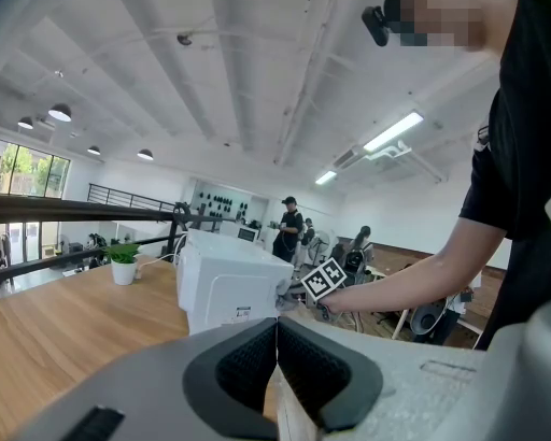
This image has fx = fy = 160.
straight-line distance pixel (316, 207) to the microwave at (227, 275):
5.5 metres
straight-line distance pixel (200, 251) to pixel (358, 154):
3.2 metres
straight-line distance pixel (193, 173) to pixel (338, 154):
4.7 metres
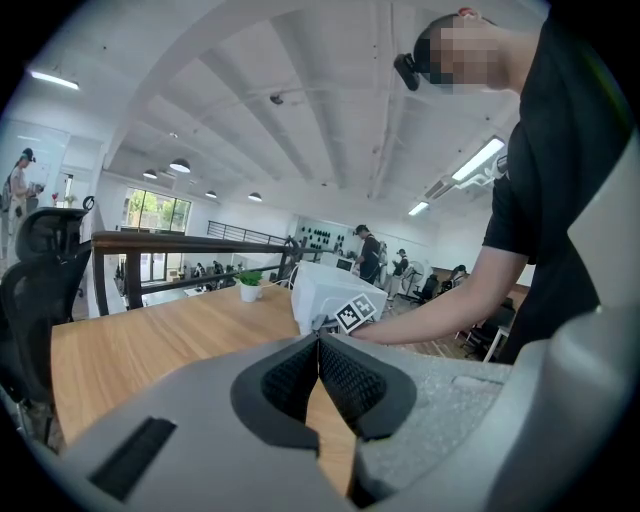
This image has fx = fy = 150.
straight-line distance pixel (248, 140) to the microwave at (325, 291):
5.2 metres
straight-line distance pixel (218, 153) to pixel (289, 225):
3.7 metres
straight-line distance pixel (231, 225) to pixel (225, 208):
0.9 metres
